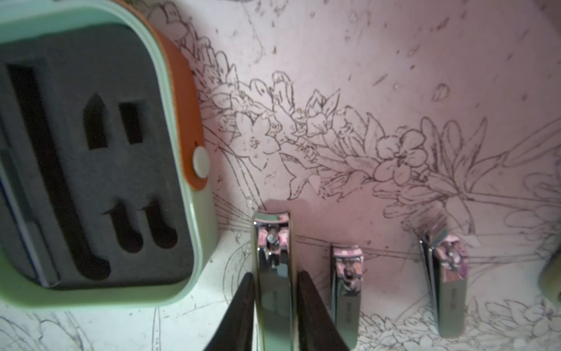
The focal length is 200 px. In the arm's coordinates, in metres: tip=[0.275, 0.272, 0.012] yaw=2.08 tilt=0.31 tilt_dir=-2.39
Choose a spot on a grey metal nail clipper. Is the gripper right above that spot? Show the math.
Grey metal nail clipper: at (443, 250)
Where the gripper would land: (277, 284)
Error right in the image ≈ 0.066 m
Error up in the image ≈ 0.025 m
Image right, in the arm's axes = (cos(yaw), sin(yaw)) = (cos(2.08), sin(2.08)) = (-0.487, 0.873)
Image up, in the arm's axes = (-sin(yaw), cos(yaw)) = (-0.873, -0.487)
Move = error right × image right + error up × image up = 0.066 × (-0.487, 0.873) + 0.025 × (-0.873, -0.487) = (-0.054, 0.045) m
New position = tip + move = (0.275, 0.272) + (-0.054, 0.045) = (0.221, 0.317) m
Length of the move = √((-0.054)² + 0.045²) = 0.070 m
Lined up (within 0.02 m)? 0.070 ≥ 0.02, so no
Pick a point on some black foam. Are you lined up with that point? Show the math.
Black foam: at (84, 140)
Where the gripper would land: (277, 284)
Error right in the image ≈ -0.073 m
Error up in the image ≈ 0.064 m
Image right, in the arm's axes = (cos(yaw), sin(yaw)) = (cos(2.08), sin(2.08)) = (-0.487, 0.873)
Image up, in the arm's axes = (-sin(yaw), cos(yaw)) = (-0.873, -0.487)
Move = error right × image right + error up × image up = -0.073 × (-0.487, 0.873) + 0.064 × (-0.873, -0.487) = (-0.020, -0.095) m
New position = tip + move = (0.275, 0.272) + (-0.020, -0.095) = (0.255, 0.177) m
Length of the move = √((-0.020)² + (-0.095)²) = 0.097 m
Lined up (within 0.02 m)? 0.097 ≥ 0.02, so no
